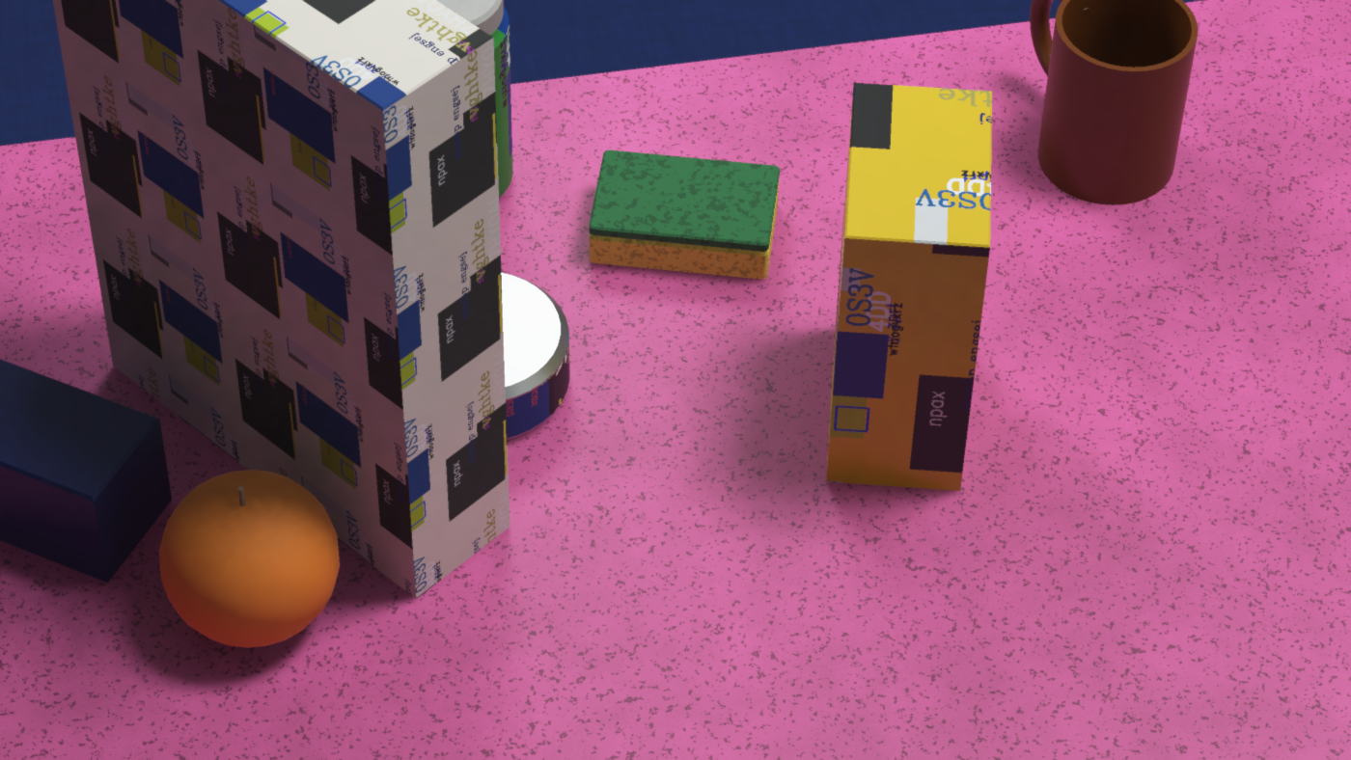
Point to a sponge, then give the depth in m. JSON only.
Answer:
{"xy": [684, 214], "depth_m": 1.529}

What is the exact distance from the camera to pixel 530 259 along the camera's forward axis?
1.543 m

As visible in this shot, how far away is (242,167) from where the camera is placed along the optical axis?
1.290m

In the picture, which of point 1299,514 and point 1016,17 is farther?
point 1016,17

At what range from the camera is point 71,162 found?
158.5 centimetres

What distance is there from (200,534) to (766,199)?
0.351 metres

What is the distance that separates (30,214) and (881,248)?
460mm

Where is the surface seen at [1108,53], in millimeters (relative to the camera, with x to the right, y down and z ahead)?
(216, -163, 1590)

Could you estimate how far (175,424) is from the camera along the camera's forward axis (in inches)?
57.70

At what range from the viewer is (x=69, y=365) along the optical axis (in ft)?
4.890

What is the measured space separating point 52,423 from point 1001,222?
0.476 metres

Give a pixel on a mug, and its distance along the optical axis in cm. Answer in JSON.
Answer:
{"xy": [1111, 107], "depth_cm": 153.0}

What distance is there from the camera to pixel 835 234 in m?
1.558

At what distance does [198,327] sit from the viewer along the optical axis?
4.598 feet

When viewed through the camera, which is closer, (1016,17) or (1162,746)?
(1162,746)

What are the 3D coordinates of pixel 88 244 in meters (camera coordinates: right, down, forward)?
(-0.285, -0.066, 1.546)

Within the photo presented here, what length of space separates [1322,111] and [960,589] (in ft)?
1.240

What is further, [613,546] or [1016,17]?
[1016,17]

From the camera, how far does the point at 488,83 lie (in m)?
1.230
